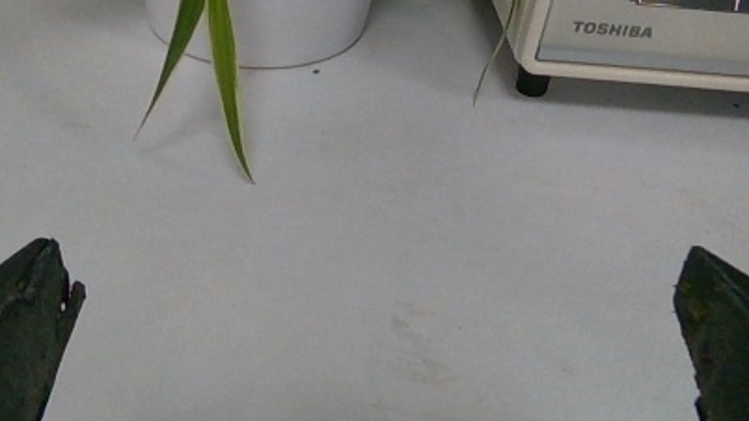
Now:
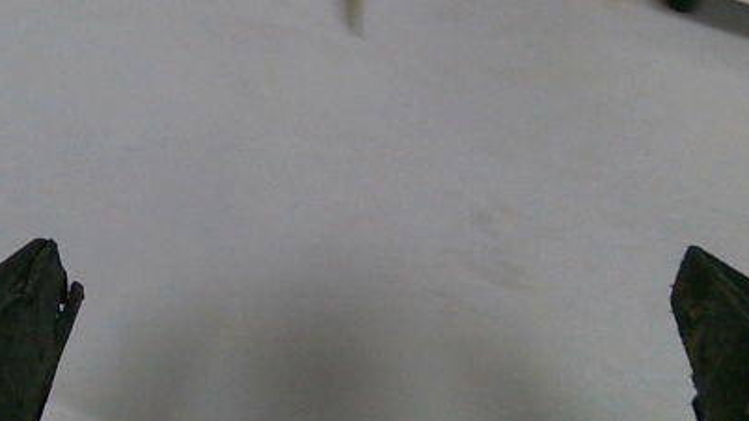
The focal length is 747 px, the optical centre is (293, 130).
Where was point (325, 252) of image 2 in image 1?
[258, 392]
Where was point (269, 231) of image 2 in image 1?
[202, 385]
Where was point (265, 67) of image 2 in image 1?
[173, 231]
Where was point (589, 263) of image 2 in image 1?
[503, 342]
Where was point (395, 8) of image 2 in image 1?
[283, 149]
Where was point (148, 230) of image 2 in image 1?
[86, 411]
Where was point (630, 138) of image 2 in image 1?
[516, 218]
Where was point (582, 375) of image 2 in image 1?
out of view
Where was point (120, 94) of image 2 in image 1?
hidden
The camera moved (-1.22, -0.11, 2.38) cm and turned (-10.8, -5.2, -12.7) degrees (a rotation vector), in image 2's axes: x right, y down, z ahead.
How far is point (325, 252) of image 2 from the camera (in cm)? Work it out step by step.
Match in image 1: (258, 392)
Lens distortion: small
With the camera's turn undone = (258, 392) rotated by (10.8, 5.2, 12.7) degrees = (287, 237)
Parallax in x = 287 - 325 = -38 px
Pixels from centre = 287 - 293 = -6 px
Depth = (focal length * move right - pixels from centre * move ahead) / parallax = (747 * (-1.22) - (-6) * 2.38) / (-38) = (-911.34 - (-14.28)) / (-38) = -897.06 / (-38) = 23.6 cm
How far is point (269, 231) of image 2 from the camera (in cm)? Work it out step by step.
Match in image 1: (202, 385)
Lens distortion: small
With the camera's turn undone = (202, 385) rotated by (10.8, 5.2, 12.7) degrees = (236, 218)
Parallax in x = 236 - 269 = -33 px
Pixels from centre = 236 - 293 = -57 px
Depth = (focal length * move right - pixels from centre * move ahead) / parallax = (747 * (-1.22) - (-57) * 2.38) / (-33) = (-911.34 - (-135.66)) / (-33) = -775.68 / (-33) = 23.5 cm
